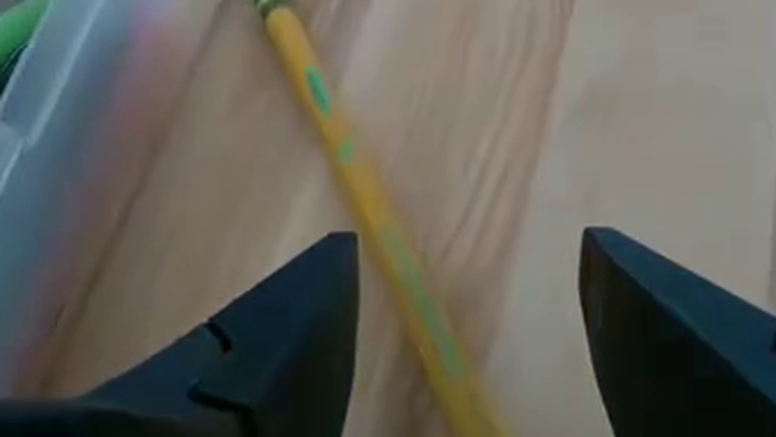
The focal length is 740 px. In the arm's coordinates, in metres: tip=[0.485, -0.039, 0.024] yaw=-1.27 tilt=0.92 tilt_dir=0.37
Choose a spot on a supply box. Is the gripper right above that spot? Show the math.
Supply box: pixel (60, 17)
Spot straight below the gripper: (477, 325)
Error right in the image ≈ -0.073 m
Error up in the image ≈ 0.049 m
Image right, in the arm's axes = (cos(yaw), sin(yaw)) = (cos(-1.27), sin(-1.27)) = (0.296, -0.955)
Image up, in the arm's axes = (-sin(yaw), cos(yaw)) = (0.955, 0.296)
Move = error right * image right + error up * image up = -0.073 * (0.296, -0.955) + 0.049 * (0.955, 0.296) = (0.025, 0.084) m
Target = tip + move = (0.485, -0.039) + (0.025, 0.084) = (0.510, 0.045) m
Length of the move = sqrt(0.025^2 + 0.084^2) = 0.088 m
Lined up (within 0.02 m)? 0.088 >= 0.02, so no
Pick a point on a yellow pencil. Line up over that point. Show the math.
Yellow pencil: pixel (365, 213)
Spot straight below the gripper: (477, 325)
Error right in the image ≈ -0.020 m
Error up in the image ≈ 0.022 m
Image right, in the arm's axes = (cos(yaw), sin(yaw)) = (cos(-1.27), sin(-1.27)) = (0.296, -0.955)
Image up, in the arm's axes = (-sin(yaw), cos(yaw)) = (0.955, 0.296)
Move = error right * image right + error up * image up = -0.020 * (0.296, -0.955) + 0.022 * (0.955, 0.296) = (0.015, 0.026) m
Target = tip + move = (0.485, -0.039) + (0.015, 0.026) = (0.500, -0.013) m
Length of the move = sqrt(0.015^2 + 0.026^2) = 0.030 m
Lined up before the move (within 0.02 m)? 0.030 >= 0.02, so no
